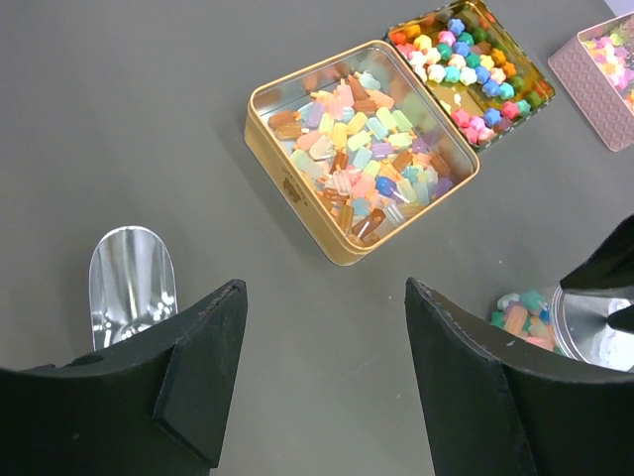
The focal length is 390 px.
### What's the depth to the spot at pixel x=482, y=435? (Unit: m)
Close to 0.074 metres.

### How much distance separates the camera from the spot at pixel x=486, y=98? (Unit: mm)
Somewhere near 503 millimetres.

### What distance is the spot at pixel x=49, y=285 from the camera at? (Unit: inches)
Around 12.3 inches.

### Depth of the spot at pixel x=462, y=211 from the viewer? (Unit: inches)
It's 17.6 inches away.

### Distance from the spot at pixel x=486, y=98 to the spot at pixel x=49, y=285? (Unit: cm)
About 52.7 centimetres apart.

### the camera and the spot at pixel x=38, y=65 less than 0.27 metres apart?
no

